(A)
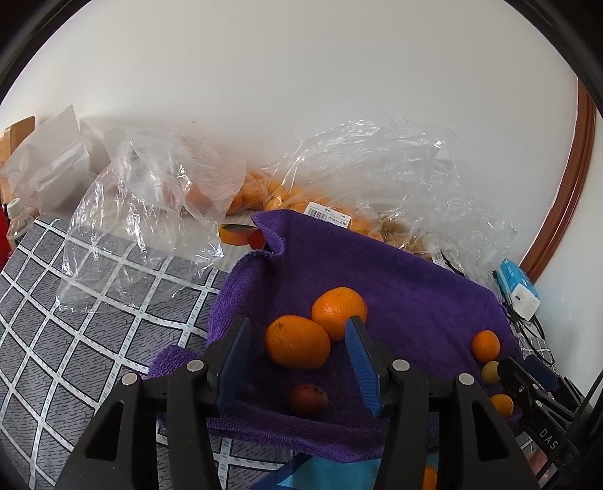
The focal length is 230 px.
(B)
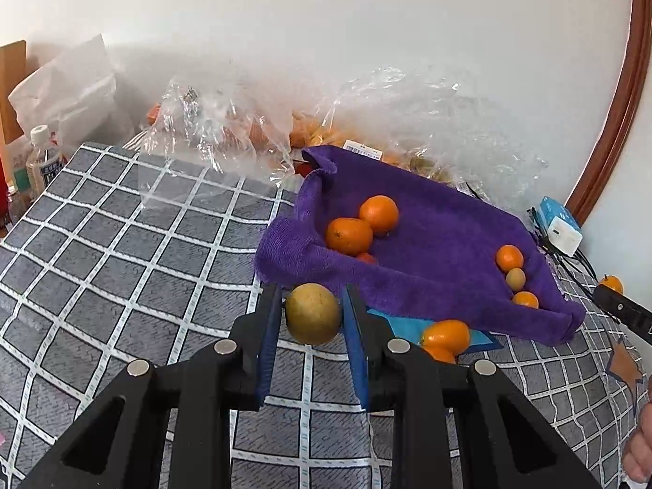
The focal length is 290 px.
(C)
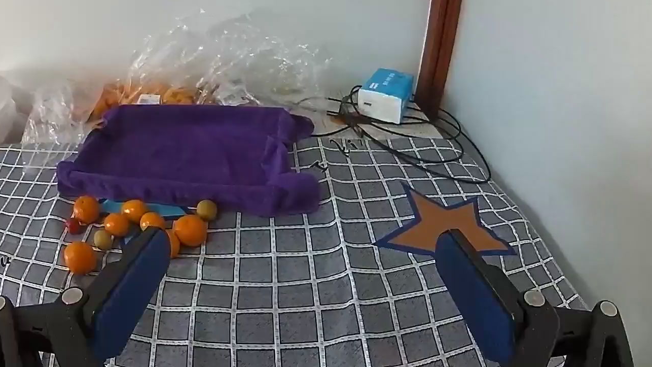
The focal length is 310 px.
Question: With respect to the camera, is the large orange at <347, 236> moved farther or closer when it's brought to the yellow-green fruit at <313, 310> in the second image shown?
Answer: Closer

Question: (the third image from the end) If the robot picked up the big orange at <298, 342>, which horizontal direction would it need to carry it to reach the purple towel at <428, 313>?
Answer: Right

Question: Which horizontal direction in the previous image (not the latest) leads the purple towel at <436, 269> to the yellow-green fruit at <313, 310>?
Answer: Left

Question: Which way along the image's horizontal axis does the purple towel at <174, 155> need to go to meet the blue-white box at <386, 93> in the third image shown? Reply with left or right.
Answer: Right

